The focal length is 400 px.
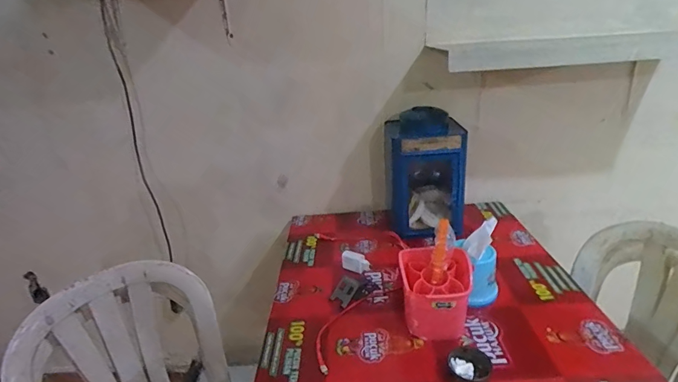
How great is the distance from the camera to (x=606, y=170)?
1.553 m

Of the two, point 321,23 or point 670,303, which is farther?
point 321,23

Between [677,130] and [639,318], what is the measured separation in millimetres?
796

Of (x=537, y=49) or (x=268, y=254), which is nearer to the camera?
(x=537, y=49)

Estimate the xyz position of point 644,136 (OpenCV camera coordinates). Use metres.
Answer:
(1.136, -0.201, 1.477)

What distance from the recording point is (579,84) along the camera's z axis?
1444mm

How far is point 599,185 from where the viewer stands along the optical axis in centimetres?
158.3

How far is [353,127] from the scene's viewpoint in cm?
152.3

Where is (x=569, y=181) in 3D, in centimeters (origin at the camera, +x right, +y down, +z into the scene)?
(92.9, -4.0, 160.0)

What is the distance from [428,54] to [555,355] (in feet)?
3.311

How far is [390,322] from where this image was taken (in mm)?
992

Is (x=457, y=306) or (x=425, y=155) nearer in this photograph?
(x=457, y=306)

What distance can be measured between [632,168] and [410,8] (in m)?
1.052

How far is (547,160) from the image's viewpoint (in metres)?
1.582

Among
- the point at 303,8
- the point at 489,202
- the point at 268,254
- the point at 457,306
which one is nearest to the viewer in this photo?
the point at 457,306

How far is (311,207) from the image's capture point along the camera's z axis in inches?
65.48

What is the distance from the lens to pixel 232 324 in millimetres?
1822

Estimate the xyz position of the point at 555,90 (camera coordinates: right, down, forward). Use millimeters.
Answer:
(797, -371, 1465)

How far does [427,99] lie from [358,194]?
1.503ft

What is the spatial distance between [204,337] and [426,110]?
0.980 meters

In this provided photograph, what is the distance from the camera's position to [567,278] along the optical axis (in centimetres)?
111.6

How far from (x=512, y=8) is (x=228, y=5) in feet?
3.281

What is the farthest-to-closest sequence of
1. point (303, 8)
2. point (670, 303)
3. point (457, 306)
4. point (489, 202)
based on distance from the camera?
1. point (489, 202)
2. point (303, 8)
3. point (670, 303)
4. point (457, 306)
